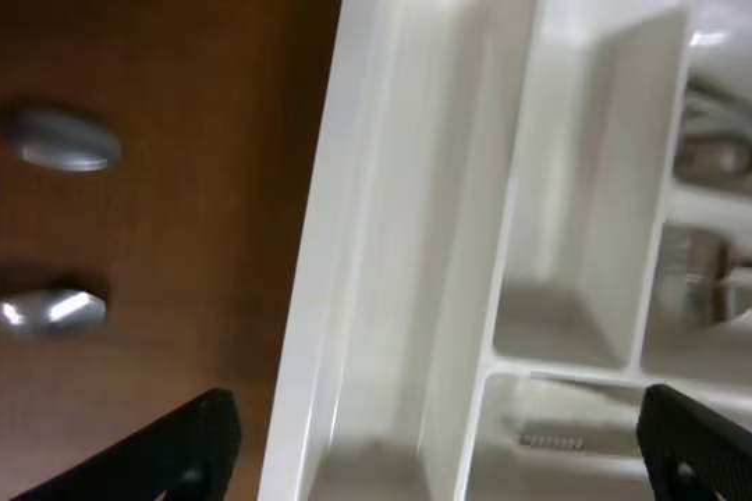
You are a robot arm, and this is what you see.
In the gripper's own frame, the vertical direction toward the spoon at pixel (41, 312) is down.
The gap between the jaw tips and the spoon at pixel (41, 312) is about 239 millimeters.
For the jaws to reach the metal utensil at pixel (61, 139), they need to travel 191 millimeters to the left, 24 millimeters up and 155 millimeters forward.
